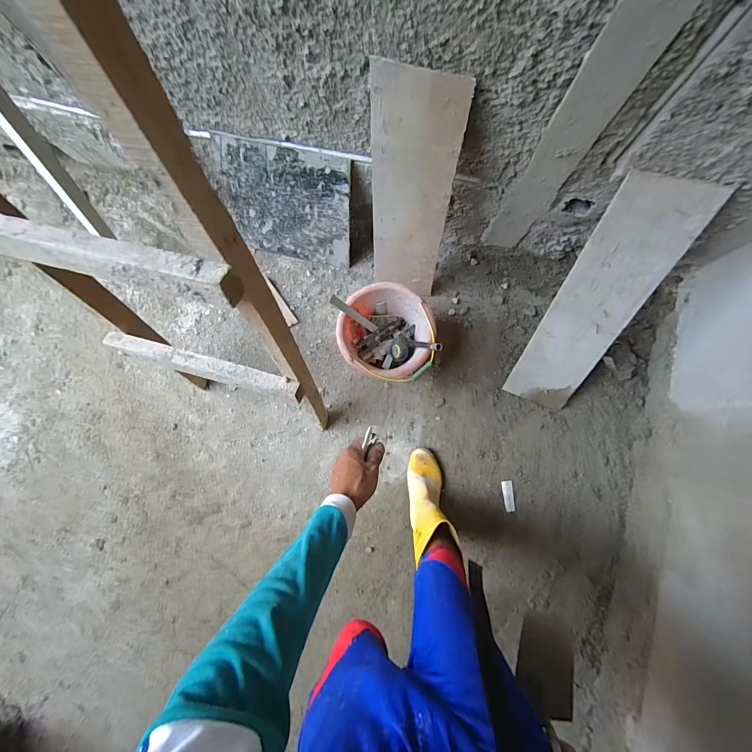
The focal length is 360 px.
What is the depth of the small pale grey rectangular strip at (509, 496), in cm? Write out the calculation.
Edges: (506, 480), (510, 512)
Physical size ≈ 10.8 cm
Apparent size = √((510 - 506)² + (512 - 480)²) = 32 px
Depth = focal length · physical size / apparent size = 360 · 10.8 / 32 = 121.5 cm
